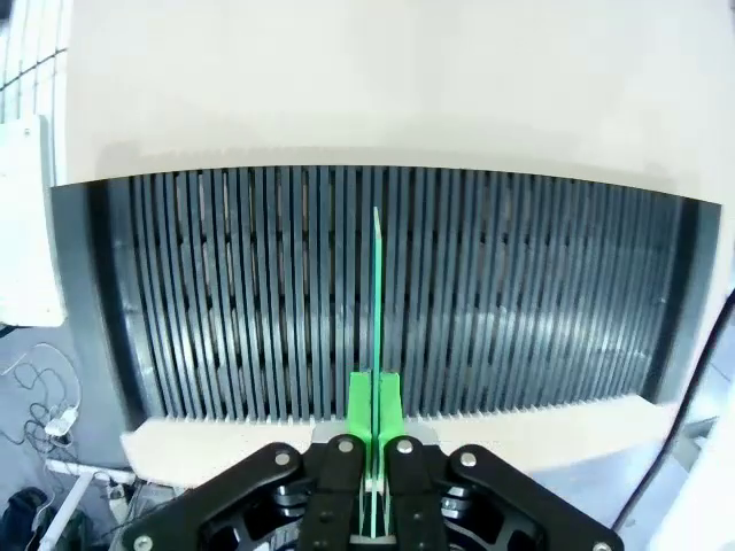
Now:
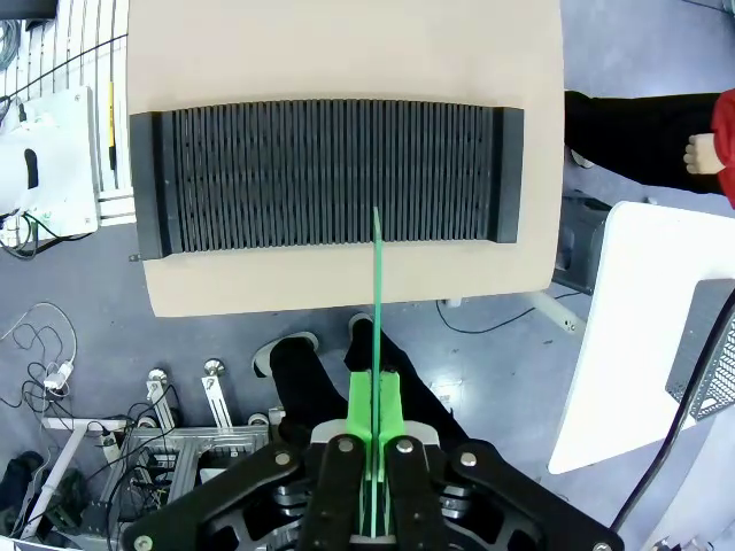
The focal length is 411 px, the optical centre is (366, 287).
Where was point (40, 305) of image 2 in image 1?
[41, 346]
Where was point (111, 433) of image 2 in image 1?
[119, 485]
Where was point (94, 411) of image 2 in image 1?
[101, 459]
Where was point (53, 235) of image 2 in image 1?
[8, 324]
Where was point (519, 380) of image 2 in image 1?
hidden
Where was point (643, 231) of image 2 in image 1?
out of view
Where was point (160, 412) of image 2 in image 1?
hidden
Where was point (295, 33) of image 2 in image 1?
[366, 29]
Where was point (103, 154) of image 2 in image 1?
hidden
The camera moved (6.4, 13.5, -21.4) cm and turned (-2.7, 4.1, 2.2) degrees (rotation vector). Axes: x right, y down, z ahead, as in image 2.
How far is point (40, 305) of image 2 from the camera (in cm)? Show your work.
In image 1: (41, 346)
Lens distortion: too large to triangulate
Depth ≈ 130.6 cm
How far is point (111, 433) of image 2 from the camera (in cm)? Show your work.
In image 1: (119, 485)
Lens distortion: too large to triangulate
Depth ≈ 149.8 cm
